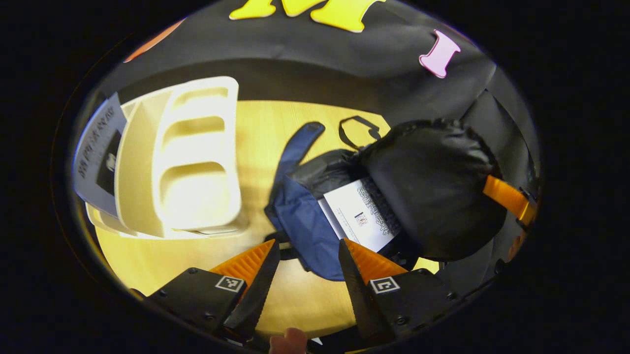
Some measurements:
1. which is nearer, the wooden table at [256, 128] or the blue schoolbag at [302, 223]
the blue schoolbag
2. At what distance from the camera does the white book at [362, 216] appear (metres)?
0.279 metres
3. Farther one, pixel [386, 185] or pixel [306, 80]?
pixel [306, 80]
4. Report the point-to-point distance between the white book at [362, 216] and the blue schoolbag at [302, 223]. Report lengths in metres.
0.113 metres
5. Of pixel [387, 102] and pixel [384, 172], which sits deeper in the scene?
pixel [387, 102]
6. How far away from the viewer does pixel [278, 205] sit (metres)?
0.262 metres
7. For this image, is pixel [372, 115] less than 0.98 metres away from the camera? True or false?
true
